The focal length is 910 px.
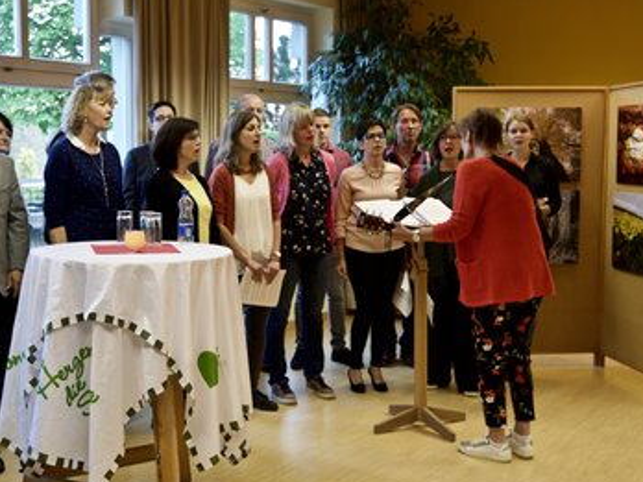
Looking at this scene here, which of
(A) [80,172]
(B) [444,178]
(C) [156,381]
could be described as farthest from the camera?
(B) [444,178]

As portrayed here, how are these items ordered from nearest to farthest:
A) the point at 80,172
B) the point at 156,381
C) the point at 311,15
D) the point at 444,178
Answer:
the point at 156,381
the point at 80,172
the point at 444,178
the point at 311,15

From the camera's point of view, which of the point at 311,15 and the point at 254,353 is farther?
the point at 311,15

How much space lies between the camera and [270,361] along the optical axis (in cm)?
499

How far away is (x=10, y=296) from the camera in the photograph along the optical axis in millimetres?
4103

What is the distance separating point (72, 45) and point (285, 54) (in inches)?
94.5

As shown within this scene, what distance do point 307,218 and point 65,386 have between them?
7.08 ft

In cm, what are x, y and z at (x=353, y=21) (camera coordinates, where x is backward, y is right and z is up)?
(-780, 27, 188)

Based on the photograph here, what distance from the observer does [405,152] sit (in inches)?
215

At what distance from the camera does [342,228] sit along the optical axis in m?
5.12

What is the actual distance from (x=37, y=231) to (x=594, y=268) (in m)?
3.42

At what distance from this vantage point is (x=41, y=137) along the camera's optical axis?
5.38 m

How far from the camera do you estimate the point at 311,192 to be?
4.81 metres

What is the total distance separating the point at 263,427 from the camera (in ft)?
14.6

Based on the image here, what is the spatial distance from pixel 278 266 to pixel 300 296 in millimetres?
686

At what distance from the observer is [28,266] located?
9.84 feet

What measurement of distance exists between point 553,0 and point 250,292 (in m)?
4.63

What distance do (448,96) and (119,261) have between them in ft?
16.3

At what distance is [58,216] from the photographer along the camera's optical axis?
395cm

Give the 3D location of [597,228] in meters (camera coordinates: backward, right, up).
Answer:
(-5.72, 1.68, 0.08)

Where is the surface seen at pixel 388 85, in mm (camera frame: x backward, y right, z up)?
(-7110, 518, 1204)

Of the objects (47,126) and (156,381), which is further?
(47,126)

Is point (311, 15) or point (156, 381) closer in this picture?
point (156, 381)
